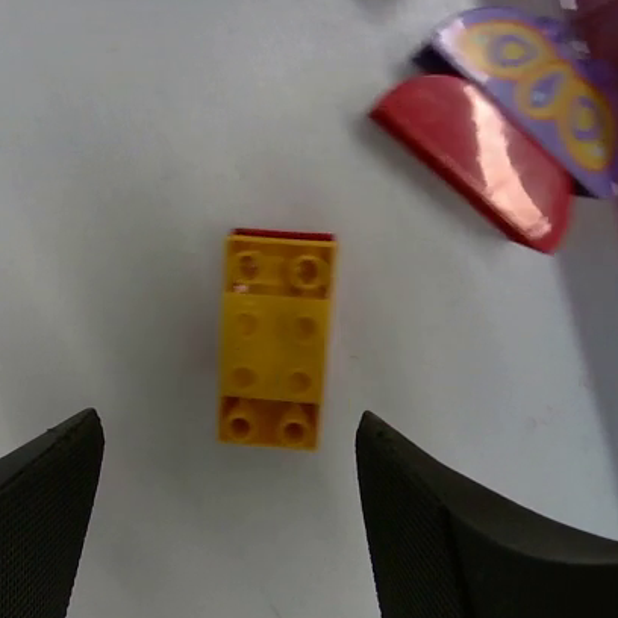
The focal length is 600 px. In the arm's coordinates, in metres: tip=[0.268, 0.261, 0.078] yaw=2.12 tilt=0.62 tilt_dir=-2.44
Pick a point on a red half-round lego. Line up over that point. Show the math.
Red half-round lego: at (435, 114)
Where the gripper would land: (240, 390)
Error right in the picture: about 0.050 m
Error up in the picture: about 0.076 m
Picture right, in the arm's axes = (cos(yaw), sin(yaw)) = (cos(2.12), sin(2.12)) = (-0.522, 0.853)
Picture up, in the arm's axes = (-sin(yaw), cos(yaw)) = (-0.853, -0.522)
Move = error right * picture right + error up * picture up = 0.050 * (-0.522, 0.853) + 0.076 * (-0.853, -0.522) = (-0.091, 0.003) m
New position = tip + move = (0.268, 0.261) + (-0.091, 0.003) = (0.177, 0.264) m
Length of the move = sqrt((-0.091)^2 + 0.003^2) = 0.091 m
Lined up to begin with (within 0.02 m)? 0.091 >= 0.02, so no
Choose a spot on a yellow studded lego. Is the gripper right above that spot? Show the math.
Yellow studded lego: at (279, 273)
Where the gripper would land: (240, 390)
Error right in the picture: about 0.011 m
Error up in the picture: about 0.035 m
Picture right, in the arm's axes = (cos(yaw), sin(yaw)) = (cos(2.12), sin(2.12)) = (-0.522, 0.853)
Picture up, in the arm's axes = (-sin(yaw), cos(yaw)) = (-0.853, -0.522)
Move = error right * picture right + error up * picture up = 0.011 * (-0.522, 0.853) + 0.035 * (-0.853, -0.522) = (-0.036, -0.009) m
New position = tip + move = (0.268, 0.261) + (-0.036, -0.009) = (0.232, 0.252) m
Length of the move = sqrt((-0.036)^2 + (-0.009)^2) = 0.037 m
Lined up (within 0.02 m)? 0.037 >= 0.02, so no
